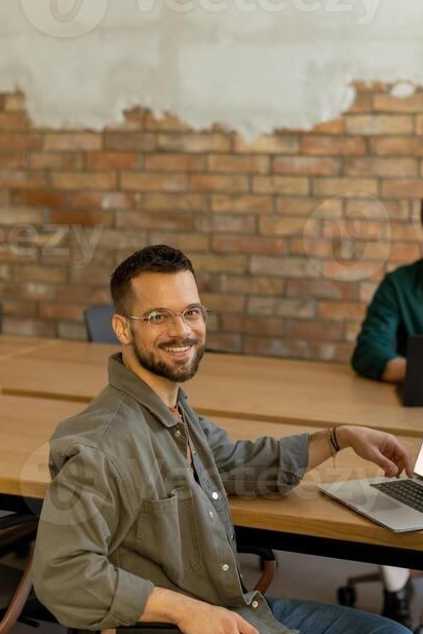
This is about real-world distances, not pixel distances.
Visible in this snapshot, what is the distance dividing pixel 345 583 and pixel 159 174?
6.40ft

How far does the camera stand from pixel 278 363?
387 centimetres

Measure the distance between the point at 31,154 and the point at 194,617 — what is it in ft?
11.4

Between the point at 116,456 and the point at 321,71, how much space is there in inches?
109

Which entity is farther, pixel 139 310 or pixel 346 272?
pixel 346 272

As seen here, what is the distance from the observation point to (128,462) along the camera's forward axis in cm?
211

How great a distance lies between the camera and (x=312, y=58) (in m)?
4.51

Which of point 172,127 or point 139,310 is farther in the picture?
point 172,127

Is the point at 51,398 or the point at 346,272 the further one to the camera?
the point at 346,272

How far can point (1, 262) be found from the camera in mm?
5319

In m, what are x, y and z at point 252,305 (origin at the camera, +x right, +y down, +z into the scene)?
(0.17, -0.05, 4.83)

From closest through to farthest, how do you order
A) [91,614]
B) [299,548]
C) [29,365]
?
[91,614]
[299,548]
[29,365]

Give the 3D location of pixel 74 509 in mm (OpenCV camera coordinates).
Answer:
(-237, 332, 1990)

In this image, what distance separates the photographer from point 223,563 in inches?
85.7

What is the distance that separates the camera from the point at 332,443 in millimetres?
2514

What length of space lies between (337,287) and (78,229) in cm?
125

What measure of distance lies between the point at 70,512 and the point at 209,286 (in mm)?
2957

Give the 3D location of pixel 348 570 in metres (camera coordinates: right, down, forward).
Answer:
(0.48, 0.89, 4.01)

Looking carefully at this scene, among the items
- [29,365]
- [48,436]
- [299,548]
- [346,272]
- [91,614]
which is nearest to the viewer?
[91,614]

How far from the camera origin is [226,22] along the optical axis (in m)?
4.68

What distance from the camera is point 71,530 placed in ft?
6.49

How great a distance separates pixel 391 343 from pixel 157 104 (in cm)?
179

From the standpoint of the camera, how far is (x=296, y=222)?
4674 millimetres
